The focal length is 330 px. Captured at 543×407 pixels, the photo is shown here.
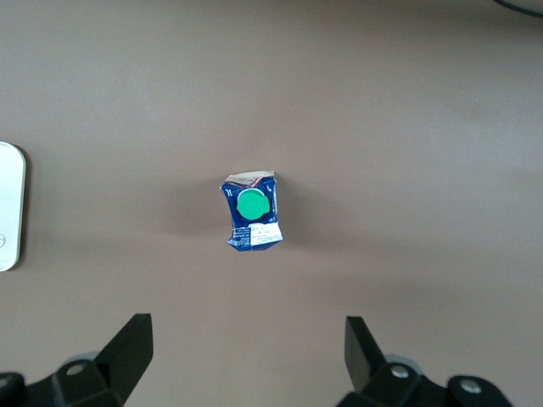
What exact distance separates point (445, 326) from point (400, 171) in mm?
294

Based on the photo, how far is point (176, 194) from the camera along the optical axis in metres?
0.55

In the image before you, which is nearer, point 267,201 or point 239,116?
point 267,201

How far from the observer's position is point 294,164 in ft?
1.78

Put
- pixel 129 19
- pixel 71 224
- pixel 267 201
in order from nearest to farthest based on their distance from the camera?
pixel 267 201 → pixel 129 19 → pixel 71 224

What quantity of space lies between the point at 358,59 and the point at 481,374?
60.0 cm

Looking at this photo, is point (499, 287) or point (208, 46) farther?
point (499, 287)

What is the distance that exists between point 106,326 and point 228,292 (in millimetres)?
230

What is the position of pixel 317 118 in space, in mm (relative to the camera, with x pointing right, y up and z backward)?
(71, 141, -533)

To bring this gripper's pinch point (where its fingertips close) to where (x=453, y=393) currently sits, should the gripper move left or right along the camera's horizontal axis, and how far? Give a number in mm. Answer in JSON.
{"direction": "right", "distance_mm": 63}

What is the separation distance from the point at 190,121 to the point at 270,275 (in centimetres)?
29.0

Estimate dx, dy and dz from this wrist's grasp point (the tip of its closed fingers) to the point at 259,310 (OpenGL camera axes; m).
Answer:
(-0.015, -0.127, -0.415)

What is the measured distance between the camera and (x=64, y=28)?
0.51 m

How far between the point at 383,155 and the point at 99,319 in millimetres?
569

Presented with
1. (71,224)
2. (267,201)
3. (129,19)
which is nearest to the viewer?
(267,201)

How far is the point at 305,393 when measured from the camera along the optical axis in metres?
0.60

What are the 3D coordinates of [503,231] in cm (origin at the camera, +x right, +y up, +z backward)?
(39.6, -4.7, -56.1)

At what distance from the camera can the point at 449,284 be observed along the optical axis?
574mm

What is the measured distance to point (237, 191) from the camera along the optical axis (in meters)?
0.36

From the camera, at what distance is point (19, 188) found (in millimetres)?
537

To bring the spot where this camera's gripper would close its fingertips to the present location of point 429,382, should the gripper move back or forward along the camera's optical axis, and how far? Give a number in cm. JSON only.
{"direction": "back", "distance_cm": 5.8}

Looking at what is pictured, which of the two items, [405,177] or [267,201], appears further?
[405,177]

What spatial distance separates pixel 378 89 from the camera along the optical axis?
0.53 m

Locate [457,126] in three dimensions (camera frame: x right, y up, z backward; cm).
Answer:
(30.3, 12.9, -53.6)

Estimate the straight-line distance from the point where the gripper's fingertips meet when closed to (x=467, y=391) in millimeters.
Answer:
97

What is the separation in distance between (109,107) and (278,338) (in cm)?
48.8

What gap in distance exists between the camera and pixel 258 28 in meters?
0.51
